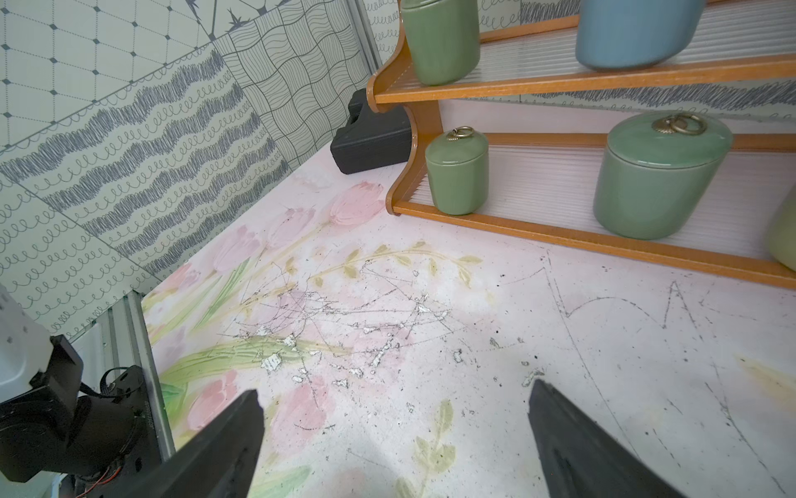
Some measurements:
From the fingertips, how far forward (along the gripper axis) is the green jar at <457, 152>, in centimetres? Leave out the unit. 26.2
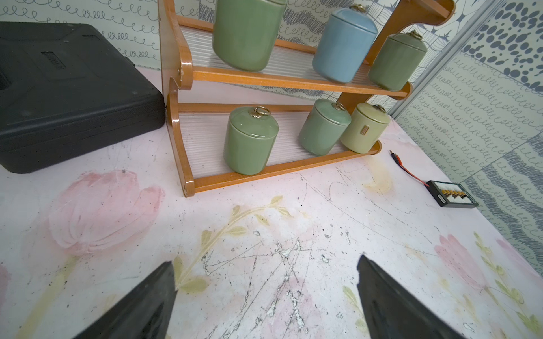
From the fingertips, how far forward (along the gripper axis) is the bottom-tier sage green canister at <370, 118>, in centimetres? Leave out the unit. 34.6
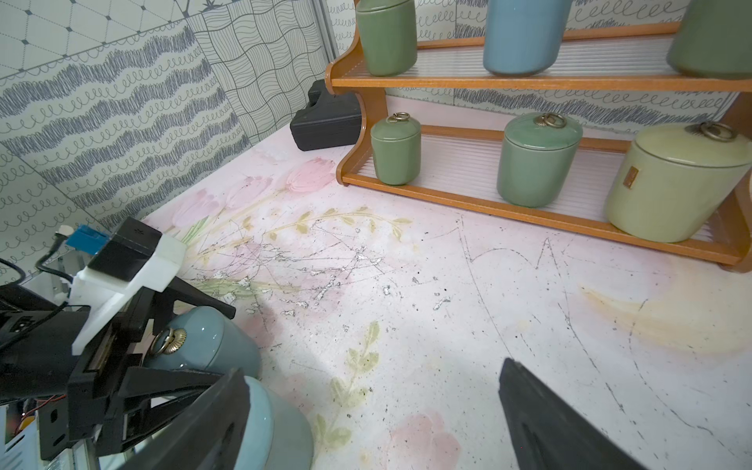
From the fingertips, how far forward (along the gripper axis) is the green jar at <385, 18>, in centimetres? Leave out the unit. 32.5
